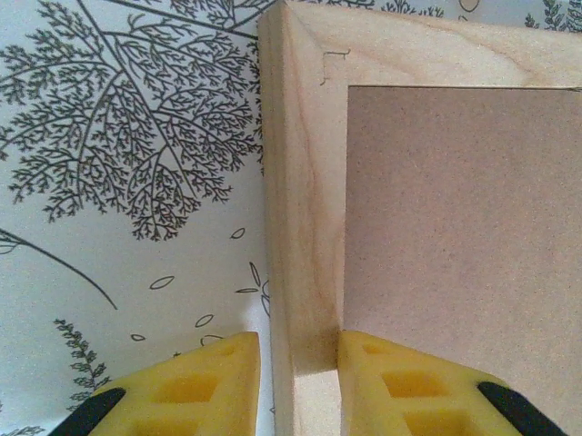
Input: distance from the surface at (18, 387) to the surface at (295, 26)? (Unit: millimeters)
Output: It's about 97 millimeters.
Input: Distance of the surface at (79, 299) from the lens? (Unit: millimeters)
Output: It's 78 millimeters away.
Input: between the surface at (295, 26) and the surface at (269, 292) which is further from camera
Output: The surface at (269, 292) lies farther out.
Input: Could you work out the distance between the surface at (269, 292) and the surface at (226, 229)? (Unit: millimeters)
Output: Just about 22 millimeters.
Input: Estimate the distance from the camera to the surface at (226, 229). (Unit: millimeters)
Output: The depth is 88 millimeters.
